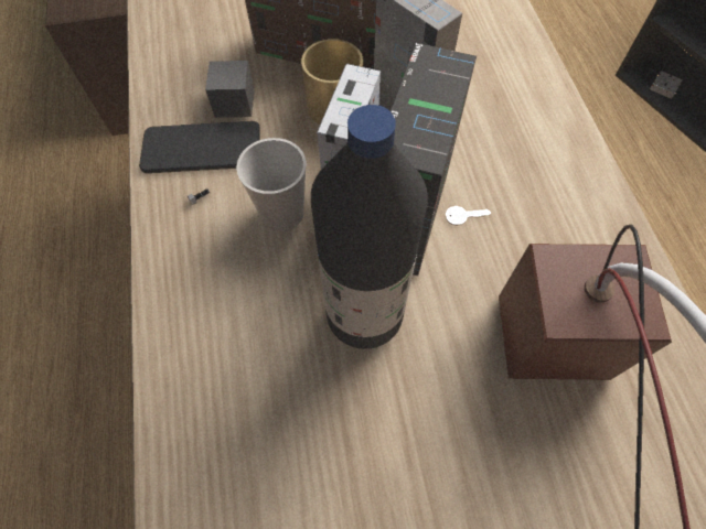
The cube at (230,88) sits 0.69 m from the camera.
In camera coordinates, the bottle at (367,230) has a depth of 0.37 m.
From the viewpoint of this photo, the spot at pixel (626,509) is 0.51 m away.
